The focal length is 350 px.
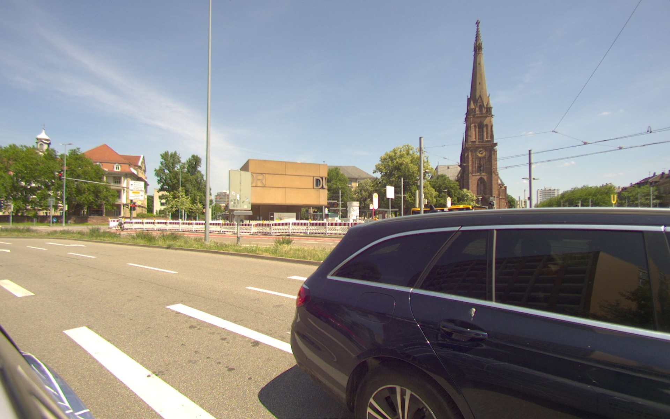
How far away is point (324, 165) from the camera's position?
4065 centimetres

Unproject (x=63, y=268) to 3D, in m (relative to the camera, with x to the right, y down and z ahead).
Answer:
(-7.88, 1.73, 10.31)

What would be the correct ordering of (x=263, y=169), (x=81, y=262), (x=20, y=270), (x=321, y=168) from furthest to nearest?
(x=321, y=168) > (x=263, y=169) > (x=81, y=262) > (x=20, y=270)

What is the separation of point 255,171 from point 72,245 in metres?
20.1

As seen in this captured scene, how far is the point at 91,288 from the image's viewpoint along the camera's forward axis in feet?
23.9

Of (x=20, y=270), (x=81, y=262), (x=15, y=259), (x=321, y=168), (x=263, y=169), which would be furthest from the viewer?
(x=321, y=168)

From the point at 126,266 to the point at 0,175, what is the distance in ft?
289

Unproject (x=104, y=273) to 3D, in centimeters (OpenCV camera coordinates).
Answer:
(-595, 168, 918)

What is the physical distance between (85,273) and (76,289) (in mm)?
2616

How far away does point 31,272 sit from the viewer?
974 centimetres

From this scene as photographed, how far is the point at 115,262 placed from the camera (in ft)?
38.2

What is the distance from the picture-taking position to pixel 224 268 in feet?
32.2

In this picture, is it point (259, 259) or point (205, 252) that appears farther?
point (205, 252)

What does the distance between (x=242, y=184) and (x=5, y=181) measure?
86.6 metres

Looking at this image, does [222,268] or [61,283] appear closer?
[61,283]

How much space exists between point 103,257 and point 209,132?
22.3 ft

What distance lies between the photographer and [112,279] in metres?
8.32

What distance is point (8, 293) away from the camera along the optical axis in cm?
699

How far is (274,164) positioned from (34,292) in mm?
32209

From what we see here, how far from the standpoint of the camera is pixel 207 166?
1617cm

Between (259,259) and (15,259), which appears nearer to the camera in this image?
(259,259)

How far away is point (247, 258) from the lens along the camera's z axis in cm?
1169

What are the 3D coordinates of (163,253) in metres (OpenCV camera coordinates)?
(-6.77, 1.79, 14.16)
